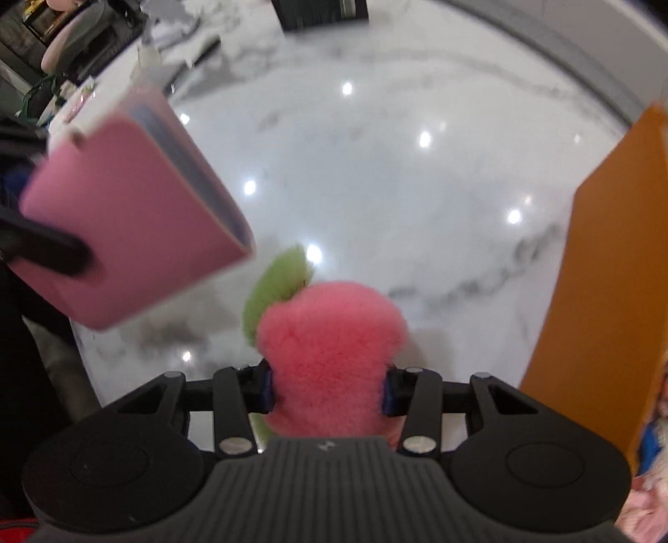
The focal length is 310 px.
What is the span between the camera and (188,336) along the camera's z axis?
0.20 metres

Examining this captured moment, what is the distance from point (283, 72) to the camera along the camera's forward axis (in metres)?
0.25

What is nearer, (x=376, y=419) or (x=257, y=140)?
(x=376, y=419)

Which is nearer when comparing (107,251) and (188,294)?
(107,251)

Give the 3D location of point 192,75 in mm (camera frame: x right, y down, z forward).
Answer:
(-156, -239, 285)

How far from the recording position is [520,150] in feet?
0.61

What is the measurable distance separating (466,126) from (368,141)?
0.08 m

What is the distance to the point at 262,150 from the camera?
227mm

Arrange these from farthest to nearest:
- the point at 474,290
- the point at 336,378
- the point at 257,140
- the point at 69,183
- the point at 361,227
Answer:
the point at 257,140
the point at 361,227
the point at 474,290
the point at 336,378
the point at 69,183

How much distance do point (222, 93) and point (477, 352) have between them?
0.31m

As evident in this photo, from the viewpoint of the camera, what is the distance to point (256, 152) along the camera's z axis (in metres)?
0.23

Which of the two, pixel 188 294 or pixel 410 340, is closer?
pixel 410 340

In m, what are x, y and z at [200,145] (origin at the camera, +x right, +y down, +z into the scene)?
(-0.112, -0.121, 0.245)

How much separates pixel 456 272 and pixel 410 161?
0.269 ft

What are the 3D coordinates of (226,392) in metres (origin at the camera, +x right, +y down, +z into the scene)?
(-0.029, 0.031, 0.083)

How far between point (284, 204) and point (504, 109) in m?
0.19

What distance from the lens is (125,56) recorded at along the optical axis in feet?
1.25

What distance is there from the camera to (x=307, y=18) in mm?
251

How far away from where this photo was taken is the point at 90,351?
0.22 metres

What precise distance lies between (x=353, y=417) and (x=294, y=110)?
22.9cm

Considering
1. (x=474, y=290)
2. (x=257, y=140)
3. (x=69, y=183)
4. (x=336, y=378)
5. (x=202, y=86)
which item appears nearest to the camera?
(x=69, y=183)

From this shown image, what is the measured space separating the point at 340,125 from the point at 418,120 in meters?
0.06

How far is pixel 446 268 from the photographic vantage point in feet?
0.59
